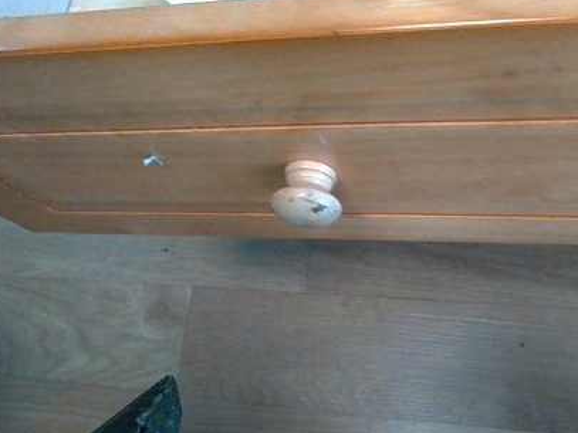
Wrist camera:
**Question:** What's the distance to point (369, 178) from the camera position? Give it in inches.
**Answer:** 8.1

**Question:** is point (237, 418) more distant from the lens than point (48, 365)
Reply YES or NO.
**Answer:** NO

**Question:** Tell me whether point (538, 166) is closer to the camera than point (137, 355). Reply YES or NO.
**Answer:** YES

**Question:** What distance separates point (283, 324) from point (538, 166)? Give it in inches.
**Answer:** 15.8

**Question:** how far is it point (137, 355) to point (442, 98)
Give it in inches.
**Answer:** 20.0

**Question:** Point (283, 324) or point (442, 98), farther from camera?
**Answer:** point (283, 324)

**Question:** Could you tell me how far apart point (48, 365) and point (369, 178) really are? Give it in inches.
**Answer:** 21.0

